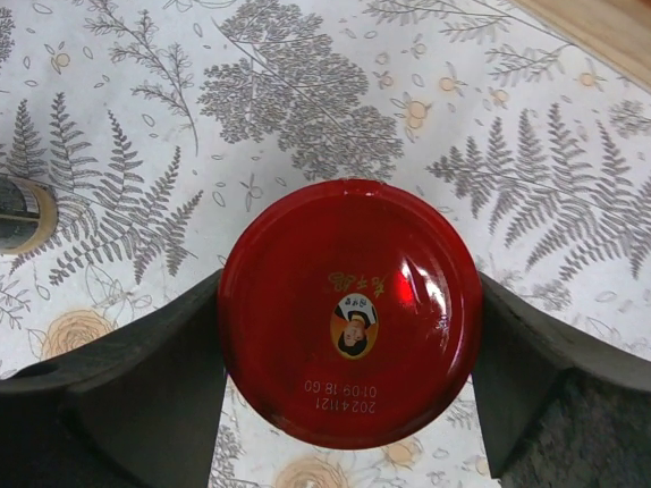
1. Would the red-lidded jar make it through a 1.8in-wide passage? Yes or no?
no
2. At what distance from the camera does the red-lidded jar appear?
Relative to the camera, the red-lidded jar sits at a depth of 4.7in.
